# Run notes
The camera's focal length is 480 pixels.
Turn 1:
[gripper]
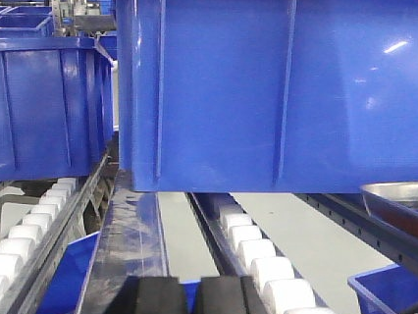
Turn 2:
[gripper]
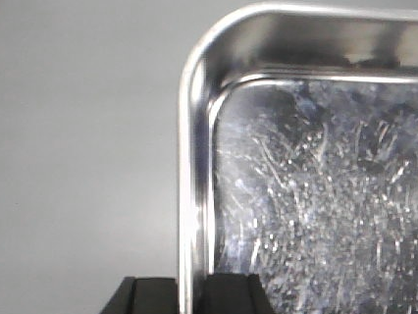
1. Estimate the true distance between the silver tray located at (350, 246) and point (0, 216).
Around 130.1 centimeters, point to point.
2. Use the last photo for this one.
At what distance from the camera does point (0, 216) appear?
About 129.1 centimeters from the camera.
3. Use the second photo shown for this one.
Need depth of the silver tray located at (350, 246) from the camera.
That's 14.9 centimeters.
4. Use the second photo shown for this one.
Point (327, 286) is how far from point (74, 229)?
roughly 122.1 centimeters
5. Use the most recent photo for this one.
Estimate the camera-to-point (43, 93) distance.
It's about 152.3 centimeters away.
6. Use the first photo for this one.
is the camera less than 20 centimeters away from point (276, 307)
no
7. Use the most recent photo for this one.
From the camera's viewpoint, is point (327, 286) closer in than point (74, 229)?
yes
